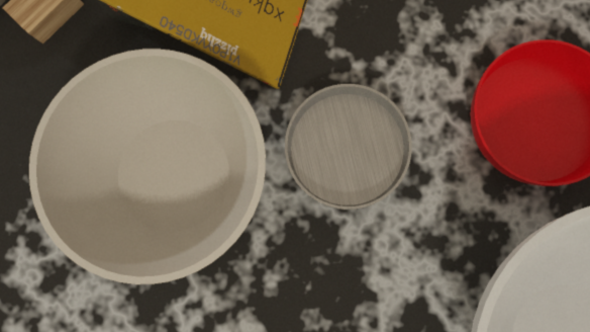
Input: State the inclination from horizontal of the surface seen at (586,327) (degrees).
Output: roughly 0°
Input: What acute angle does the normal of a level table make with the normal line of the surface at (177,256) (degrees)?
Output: roughly 63°
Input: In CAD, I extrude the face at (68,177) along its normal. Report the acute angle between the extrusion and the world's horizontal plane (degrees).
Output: roughly 25°
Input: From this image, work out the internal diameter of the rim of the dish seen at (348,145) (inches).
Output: roughly 3 in
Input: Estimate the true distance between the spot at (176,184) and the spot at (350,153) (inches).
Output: roughly 4 in
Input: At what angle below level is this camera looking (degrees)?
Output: roughly 81°
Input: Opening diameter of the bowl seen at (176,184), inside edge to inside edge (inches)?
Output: roughly 4 in
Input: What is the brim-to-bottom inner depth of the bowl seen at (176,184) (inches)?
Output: roughly 2 in
